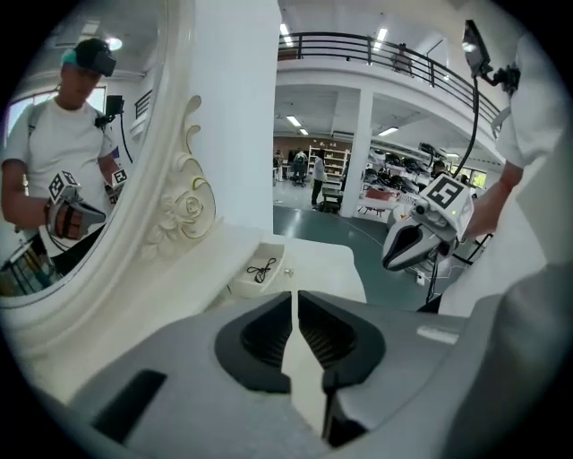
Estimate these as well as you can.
How much distance separates the camera from the surface at (166, 188)?
=> 0.19 m
Looking at this photo, what's the depth of the surface at (243, 261)?
=> 0.28 m
Quick one: the surface at (318, 104) nearer the lens than the surface at (272, 135)?
=> No
Find the distance between the surface at (285, 158) and the camera.
=> 4.66 m
Would you say the surface at (314, 131) is behind the surface at (277, 173), depth-wise, from the camera's view?
=> No
Can you estimate how far the surface at (285, 158) is from the surface at (272, 135)?
=> 4.49 m
